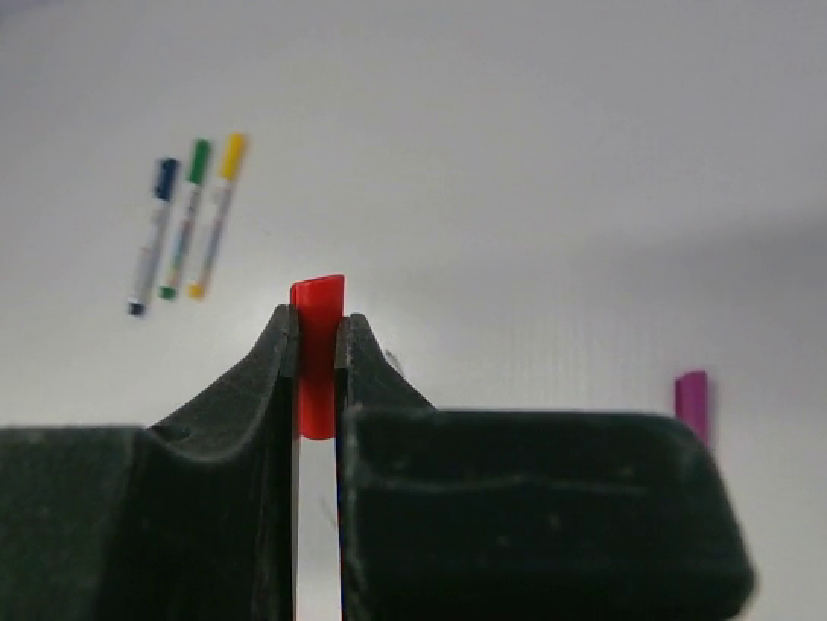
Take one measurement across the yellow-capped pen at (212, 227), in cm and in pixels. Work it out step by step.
Real size ≈ 14.5 cm
Edge pixels: (193, 298), (239, 132)
Apparent size = √((239 - 193)² + (298 - 132)²) = 172 px
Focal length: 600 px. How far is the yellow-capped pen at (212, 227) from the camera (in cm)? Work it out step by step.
Depth = focal length × real size / apparent size = 600 × 14.5 / 172 = 50.6 cm
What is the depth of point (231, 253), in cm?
45.2
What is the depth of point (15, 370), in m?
0.502
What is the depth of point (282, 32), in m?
0.532
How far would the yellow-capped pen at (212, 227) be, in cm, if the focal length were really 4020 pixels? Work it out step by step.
Depth = focal length × real size / apparent size = 4020 × 14.5 / 172 = 338.9 cm
